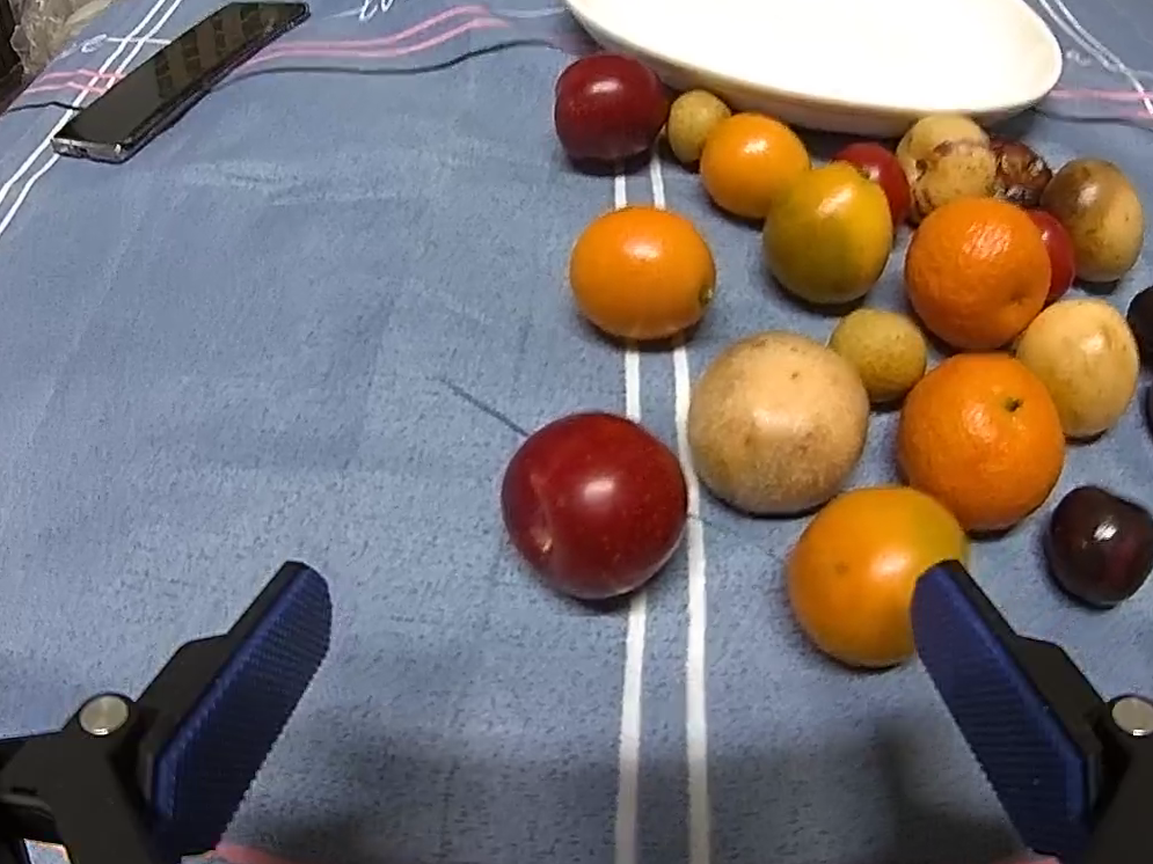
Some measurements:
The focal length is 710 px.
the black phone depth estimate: 0.30 m
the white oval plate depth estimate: 0.34 m
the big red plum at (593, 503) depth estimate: 0.13 m
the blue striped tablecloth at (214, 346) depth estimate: 0.20 m
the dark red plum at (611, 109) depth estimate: 0.23 m
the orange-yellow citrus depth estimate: 0.13 m
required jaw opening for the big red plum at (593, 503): 0.04 m
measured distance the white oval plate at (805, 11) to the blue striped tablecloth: 0.32 m
